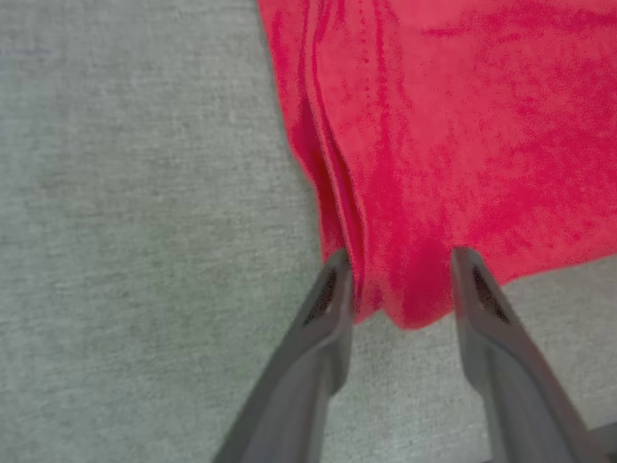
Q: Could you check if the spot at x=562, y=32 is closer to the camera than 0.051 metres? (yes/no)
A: no
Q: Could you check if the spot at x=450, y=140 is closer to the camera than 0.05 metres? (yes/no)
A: no
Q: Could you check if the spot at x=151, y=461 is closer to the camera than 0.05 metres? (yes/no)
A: no
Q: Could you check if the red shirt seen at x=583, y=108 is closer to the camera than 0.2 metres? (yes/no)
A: yes
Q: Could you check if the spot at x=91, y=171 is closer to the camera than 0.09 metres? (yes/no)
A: no
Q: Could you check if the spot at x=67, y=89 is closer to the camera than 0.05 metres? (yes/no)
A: no
